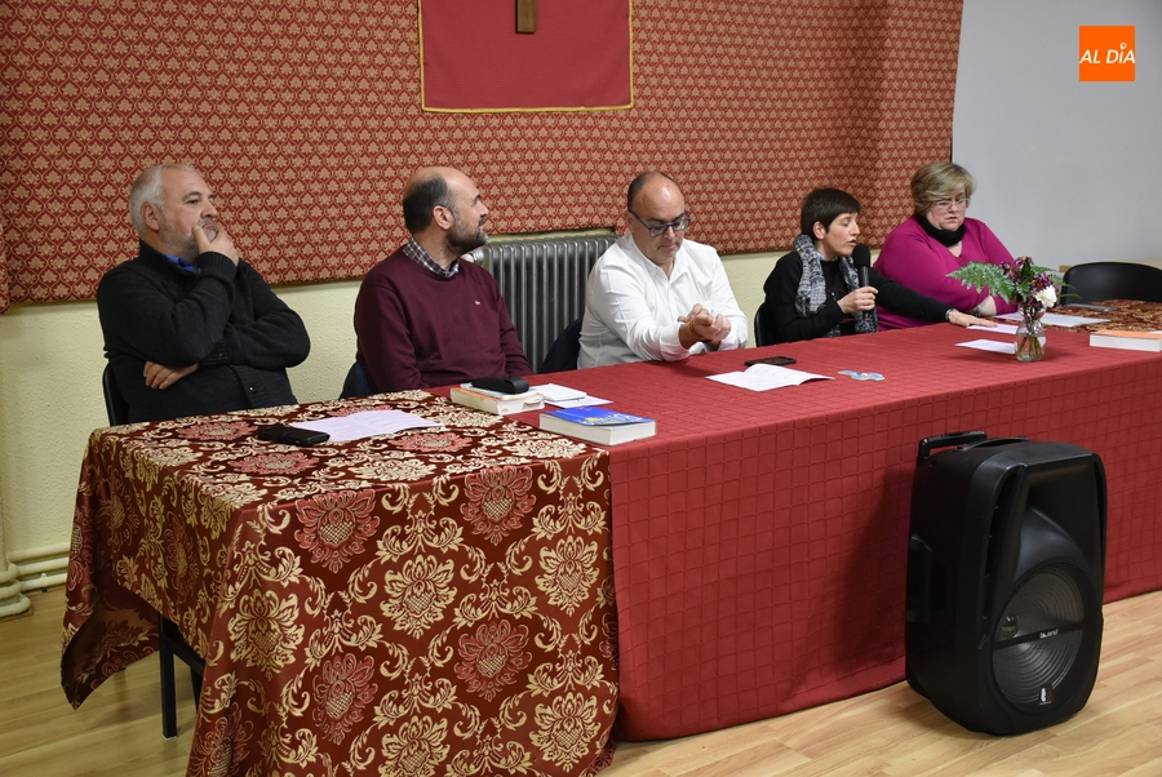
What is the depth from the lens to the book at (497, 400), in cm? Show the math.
Edge pixels: (450, 397), (545, 405)
Real span parallel to the image plane ~ 23.8 cm
Span in the image = sqrt((545 - 450)**2 + (405 - 397)**2) = 95 px
Focal length ~ 1290 px
Depth = focal length * real span / span in the image = 1290 * 23.8 / 95 = 323.2 cm
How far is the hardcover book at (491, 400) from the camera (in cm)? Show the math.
Edge pixels: (450, 398), (545, 405)
Real span parallel to the image plane ~ 23.7 cm
Span in the image = sqrt((545 - 450)**2 + (405 - 398)**2) = 95 px
Depth = focal length * real span / span in the image = 1290 * 23.7 / 95 = 321.8 cm
